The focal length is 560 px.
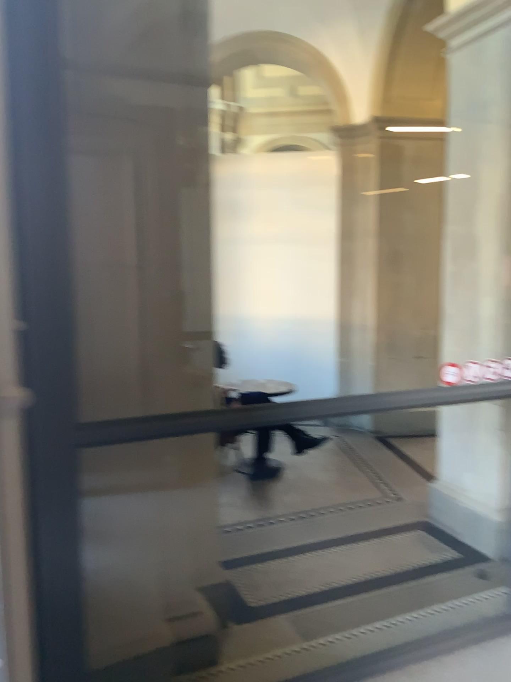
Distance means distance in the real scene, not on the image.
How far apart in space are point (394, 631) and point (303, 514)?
1.33 metres

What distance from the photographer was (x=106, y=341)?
6.63 ft

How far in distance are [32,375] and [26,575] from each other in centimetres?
112

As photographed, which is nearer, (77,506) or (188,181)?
(77,506)

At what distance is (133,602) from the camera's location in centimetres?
217

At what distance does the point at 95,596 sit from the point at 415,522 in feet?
8.00

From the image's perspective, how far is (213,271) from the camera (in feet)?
8.39

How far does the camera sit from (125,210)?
201 centimetres

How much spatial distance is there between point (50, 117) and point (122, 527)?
1.45m

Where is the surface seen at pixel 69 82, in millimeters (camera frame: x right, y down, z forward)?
(-613, -830, 1870)

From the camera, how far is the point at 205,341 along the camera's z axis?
2.54m

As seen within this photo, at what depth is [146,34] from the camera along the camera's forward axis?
2.09 meters

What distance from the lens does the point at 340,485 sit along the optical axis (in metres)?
4.48

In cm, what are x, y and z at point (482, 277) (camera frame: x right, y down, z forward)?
(140, -35, 349)

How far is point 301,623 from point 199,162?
7.18 feet

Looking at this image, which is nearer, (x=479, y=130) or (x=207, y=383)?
(x=207, y=383)

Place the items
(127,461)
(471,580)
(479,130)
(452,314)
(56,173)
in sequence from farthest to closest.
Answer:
(452,314) > (479,130) > (471,580) > (127,461) > (56,173)

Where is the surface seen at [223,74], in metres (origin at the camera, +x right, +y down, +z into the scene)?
(-0.14, -1.16, 2.53)

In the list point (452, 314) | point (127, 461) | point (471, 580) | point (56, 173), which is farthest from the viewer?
point (452, 314)

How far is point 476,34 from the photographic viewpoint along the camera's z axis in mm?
3330

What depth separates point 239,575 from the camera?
3.12 meters

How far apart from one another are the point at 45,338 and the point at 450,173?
284cm

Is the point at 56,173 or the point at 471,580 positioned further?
the point at 471,580
